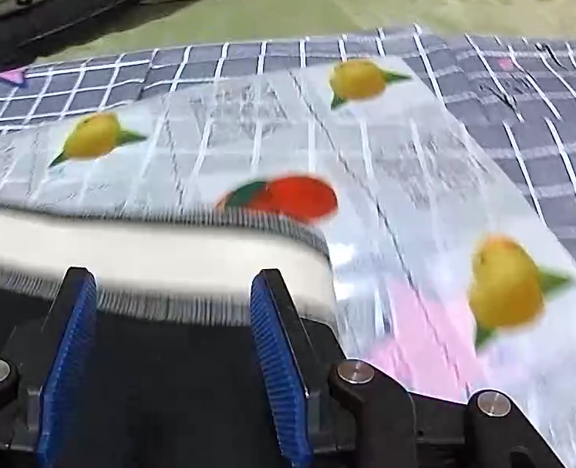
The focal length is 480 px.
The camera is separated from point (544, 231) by 30 cm.
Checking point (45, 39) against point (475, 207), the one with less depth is point (475, 207).
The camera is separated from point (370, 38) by 48 cm.
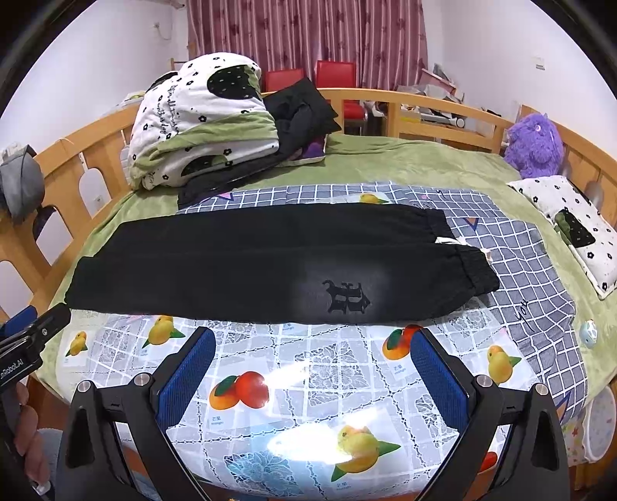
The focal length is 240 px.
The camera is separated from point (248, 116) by 61 cm.
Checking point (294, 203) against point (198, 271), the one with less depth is point (198, 271).
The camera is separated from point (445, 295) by 34 cm.
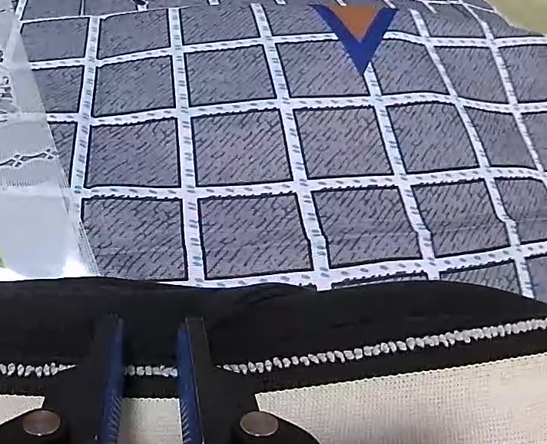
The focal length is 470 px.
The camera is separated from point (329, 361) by 11 cm.
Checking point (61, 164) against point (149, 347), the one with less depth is point (149, 347).
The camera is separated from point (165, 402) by 10 cm.
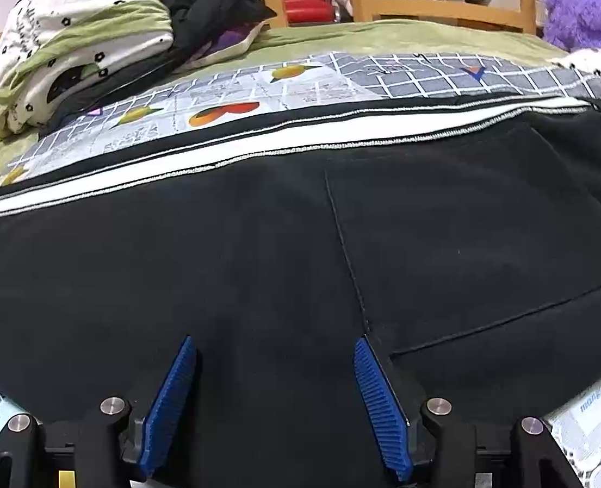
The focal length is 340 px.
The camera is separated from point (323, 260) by 16 cm.
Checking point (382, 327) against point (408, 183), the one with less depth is point (382, 327).
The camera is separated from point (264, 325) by 14 cm.
